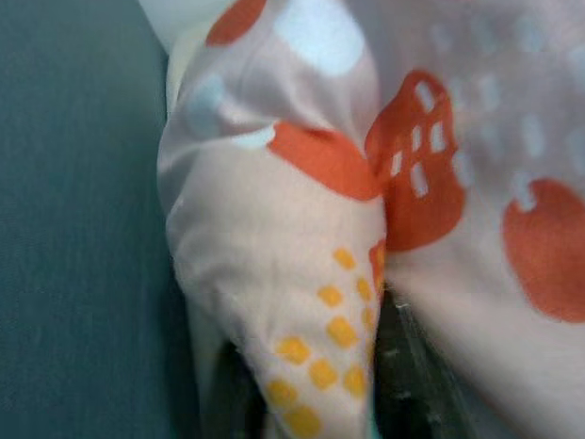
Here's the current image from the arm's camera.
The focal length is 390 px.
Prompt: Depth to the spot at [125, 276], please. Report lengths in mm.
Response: Roughly 241 millimeters

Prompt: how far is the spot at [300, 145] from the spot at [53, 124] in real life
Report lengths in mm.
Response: Roughly 217 millimeters

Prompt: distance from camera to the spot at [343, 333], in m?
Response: Roughly 0.066 meters

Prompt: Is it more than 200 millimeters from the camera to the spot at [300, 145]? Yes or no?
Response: No

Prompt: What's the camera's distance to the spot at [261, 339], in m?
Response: Roughly 0.064 meters

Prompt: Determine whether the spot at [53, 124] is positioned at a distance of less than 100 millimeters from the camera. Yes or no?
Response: No

